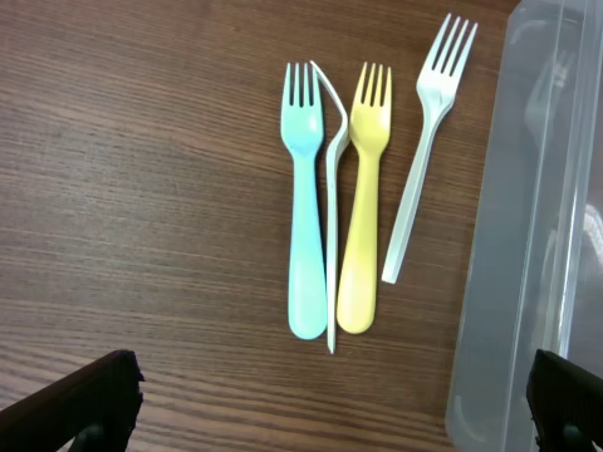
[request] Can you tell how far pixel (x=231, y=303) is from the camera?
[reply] about 0.232 m
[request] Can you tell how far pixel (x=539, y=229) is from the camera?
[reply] about 0.251 m
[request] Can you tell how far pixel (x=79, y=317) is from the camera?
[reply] about 0.225 m
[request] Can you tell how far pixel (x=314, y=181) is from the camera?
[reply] about 0.237 m
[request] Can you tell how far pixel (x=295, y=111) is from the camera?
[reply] about 0.242 m
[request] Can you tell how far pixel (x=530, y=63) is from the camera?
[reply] about 0.266 m
